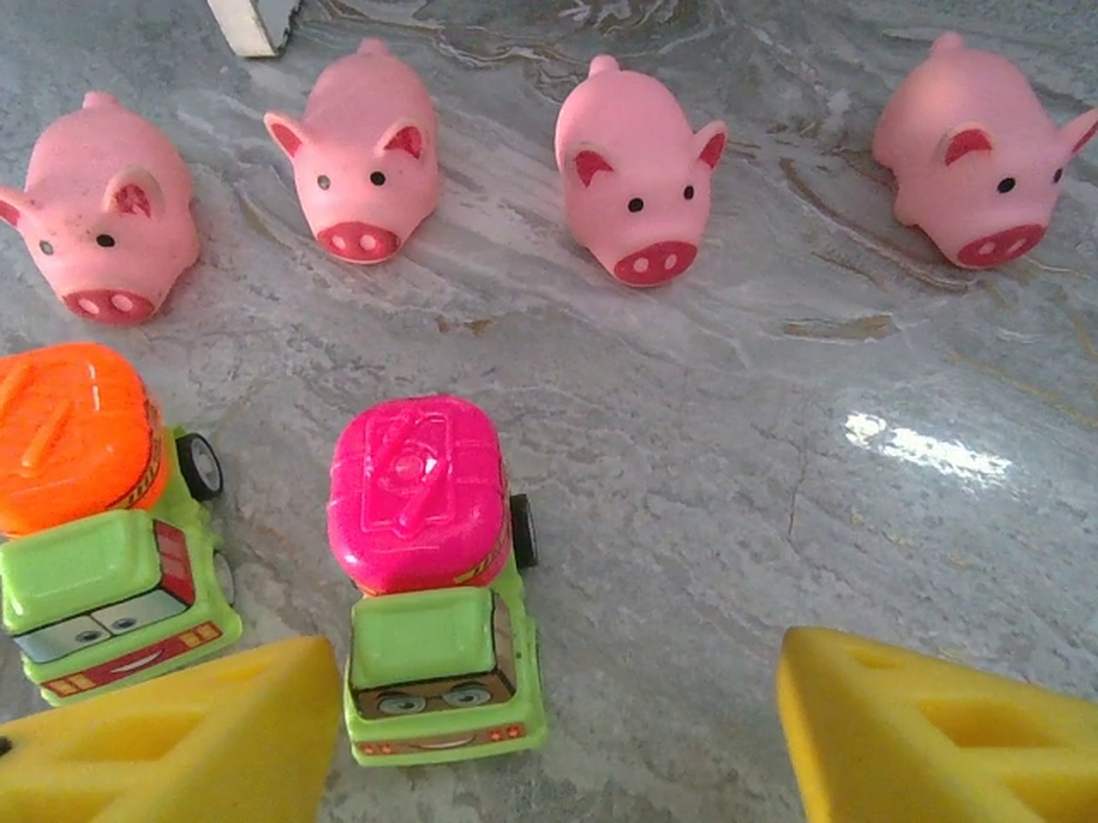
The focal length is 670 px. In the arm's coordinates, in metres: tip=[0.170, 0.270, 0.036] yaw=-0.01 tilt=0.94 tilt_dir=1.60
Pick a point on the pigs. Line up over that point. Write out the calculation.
Pigs: pixel (639, 163)
Spot straight below the gripper: (566, 683)
Gap right in the picture ≈ 0.018 m
Gap up in the picture ≈ 0.091 m
Picture right, in the arm's axes = (cos(yaw), sin(yaw)) = (cos(-0.01), sin(-0.01)) = (1.000, -0.010)
Picture up, in the arm's axes = (-sin(yaw), cos(yaw)) = (0.010, 1.000)
Move = gap right · picture right + gap up · picture up = 0.018 · (1.000, -0.010) + 0.091 · (0.010, 1.000) = (0.019, 0.091) m
New position = tip + move = (0.170, 0.270) + (0.019, 0.091) = (0.189, 0.361) m
Length of the move = √(0.019² + 0.091²) = 0.093 m
Already lined up (within 0.02 m)? 0.093 ≥ 0.02, so no
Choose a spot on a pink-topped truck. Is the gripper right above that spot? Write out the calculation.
Pink-topped truck: pixel (421, 566)
Spot straight below the gripper: (566, 683)
Gap right in the picture ≈ -0.017 m
Gap up in the picture ≈ 0.012 m
Picture right, in the arm's axes = (cos(yaw), sin(yaw)) = (cos(-0.01), sin(-0.01)) = (1.000, -0.010)
Picture up, in the arm's axes = (-sin(yaw), cos(yaw)) = (0.010, 1.000)
Move = gap right · picture right + gap up · picture up = -0.017 · (1.000, -0.010) + 0.012 · (0.010, 1.000) = (-0.017, 0.012) m
New position = tip + move = (0.170, 0.270) + (-0.017, 0.012) = (0.153, 0.282) m
Length of the move = √((-0.017)² + 0.012²) = 0.021 m
Lined up (within 0.02 m)? 0.021 ≥ 0.02, so no
